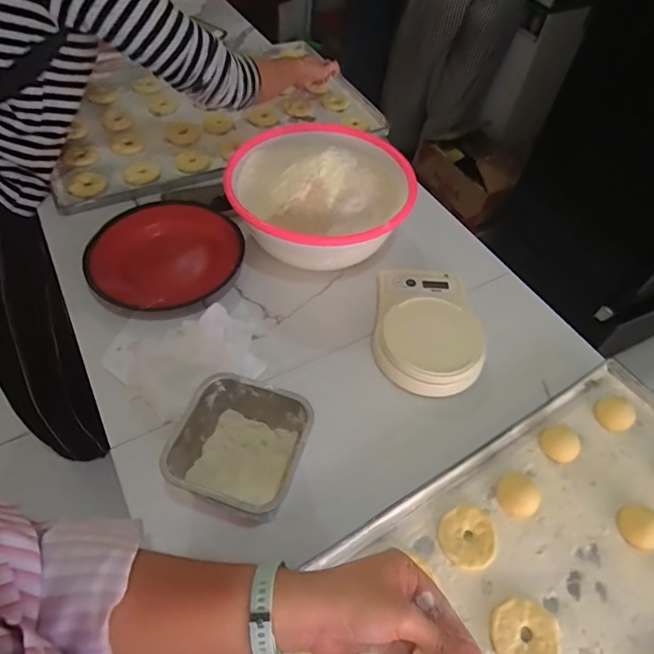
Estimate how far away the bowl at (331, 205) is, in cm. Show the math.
Endpoints: (224, 193), (417, 193)
Real span ≈ 28.8 cm
Span in the image = 417 - 224 = 193 px
Focal length ≈ 470 px
Distance from the camera = focal length · real span / span in the image = 470 · 28.8 / 193 = 70.1 cm
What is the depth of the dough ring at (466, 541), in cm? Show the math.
Endpoints: (466, 504), (466, 570)
Real span ≈ 6.7 cm
Span in the image = 570 - 504 = 66 px
Distance from the camera = focal length · real span / span in the image = 470 · 6.7 / 66 = 47.7 cm
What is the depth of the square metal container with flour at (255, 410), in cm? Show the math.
Endpoints: (260, 383), (213, 501)
Real span ≈ 12.8 cm
Span in the image = √((260 - 213)² + (501 - 383)²) = 127 px
Distance from the camera = focal length · real span / span in the image = 470 · 12.8 / 127 = 47.4 cm
